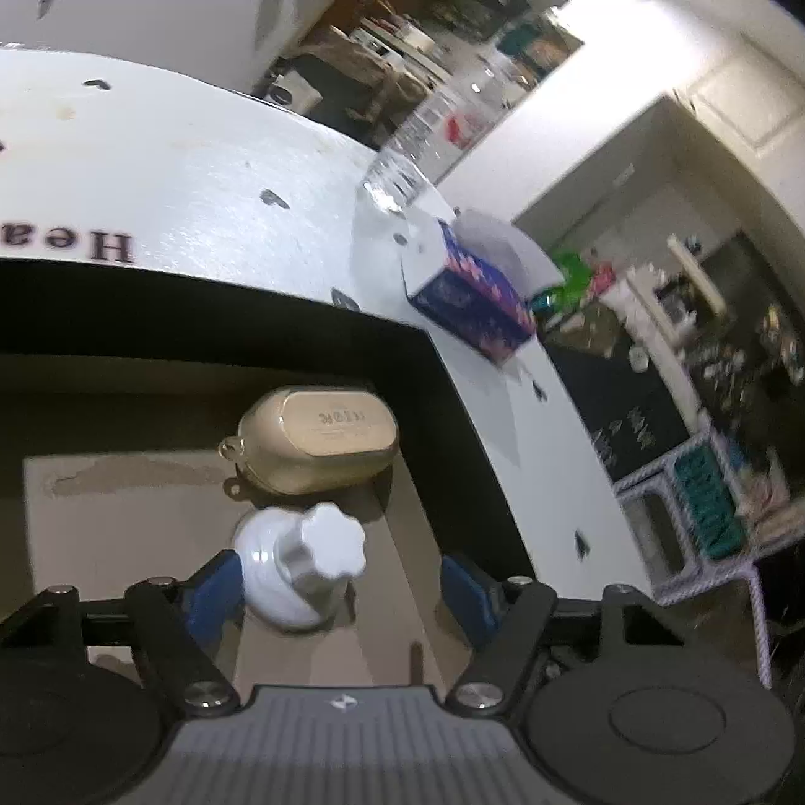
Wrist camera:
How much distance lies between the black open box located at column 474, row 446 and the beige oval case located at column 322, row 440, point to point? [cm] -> My estimate is 7 cm.
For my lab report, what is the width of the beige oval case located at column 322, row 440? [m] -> 0.04 m
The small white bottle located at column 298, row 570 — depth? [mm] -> 143 mm, roughly.
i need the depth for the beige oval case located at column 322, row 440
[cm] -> I'd say 18 cm.
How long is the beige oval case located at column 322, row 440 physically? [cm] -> Roughly 7 cm at its longest.
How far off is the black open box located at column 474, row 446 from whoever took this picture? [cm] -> The depth is 19 cm.
